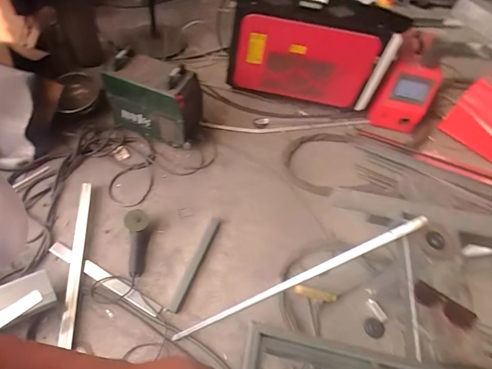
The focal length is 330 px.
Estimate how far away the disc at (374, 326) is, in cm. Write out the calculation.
Edge pixels: (363, 328), (385, 328)
Physical span ≈ 9.5 cm
Span in pixels = 385 − 363 = 22 px
Distance from the camera = focal length × physical span ÷ span in pixels = 330 × 9.5 ÷ 22 = 142.5 cm
